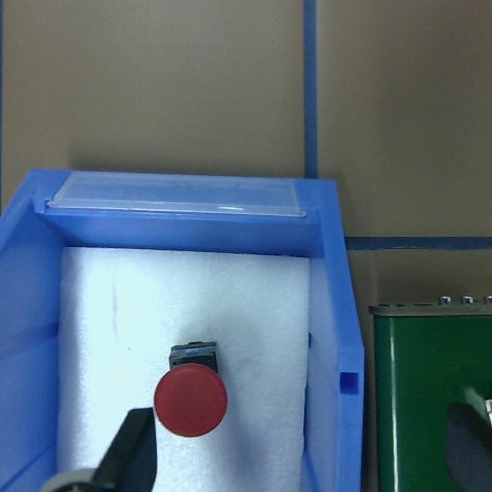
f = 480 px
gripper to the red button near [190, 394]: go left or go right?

Left.

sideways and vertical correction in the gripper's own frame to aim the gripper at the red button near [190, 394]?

Move the gripper 0.049 metres left and 0.028 metres down.

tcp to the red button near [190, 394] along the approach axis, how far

Around 0.083 metres to go.

